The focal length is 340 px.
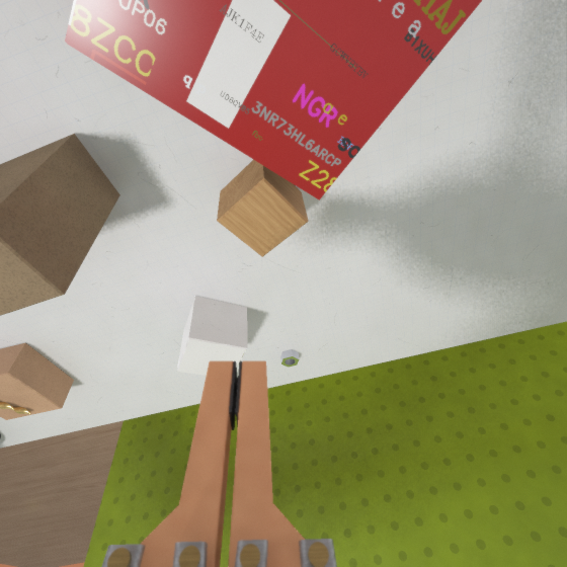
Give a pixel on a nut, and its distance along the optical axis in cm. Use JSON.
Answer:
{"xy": [290, 357], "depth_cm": 32.7}

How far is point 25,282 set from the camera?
138 millimetres

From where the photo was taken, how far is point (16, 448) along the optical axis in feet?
6.62

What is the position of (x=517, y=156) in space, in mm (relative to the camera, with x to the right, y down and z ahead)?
(147, -80, 213)

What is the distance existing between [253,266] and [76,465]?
2706 mm

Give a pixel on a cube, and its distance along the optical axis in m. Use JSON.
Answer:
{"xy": [213, 335], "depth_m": 0.250}

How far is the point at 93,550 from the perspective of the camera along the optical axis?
0.57 m

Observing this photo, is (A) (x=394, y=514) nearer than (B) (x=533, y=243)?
No

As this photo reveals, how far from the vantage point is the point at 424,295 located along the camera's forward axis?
294mm

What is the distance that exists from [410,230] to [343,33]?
0.14 metres

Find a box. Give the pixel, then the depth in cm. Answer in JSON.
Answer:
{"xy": [49, 220], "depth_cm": 14.8}

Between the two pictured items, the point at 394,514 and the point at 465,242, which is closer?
the point at 465,242

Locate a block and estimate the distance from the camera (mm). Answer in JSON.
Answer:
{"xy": [261, 208], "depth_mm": 182}

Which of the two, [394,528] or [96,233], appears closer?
[96,233]

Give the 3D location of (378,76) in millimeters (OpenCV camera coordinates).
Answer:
(41, -89, 145)

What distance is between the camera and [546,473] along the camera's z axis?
18.91 inches

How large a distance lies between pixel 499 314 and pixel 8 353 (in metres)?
0.44

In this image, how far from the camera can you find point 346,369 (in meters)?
0.36

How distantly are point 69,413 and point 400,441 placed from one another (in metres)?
0.48

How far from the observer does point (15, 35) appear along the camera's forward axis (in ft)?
0.50

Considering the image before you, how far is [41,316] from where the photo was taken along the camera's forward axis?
0.900 feet
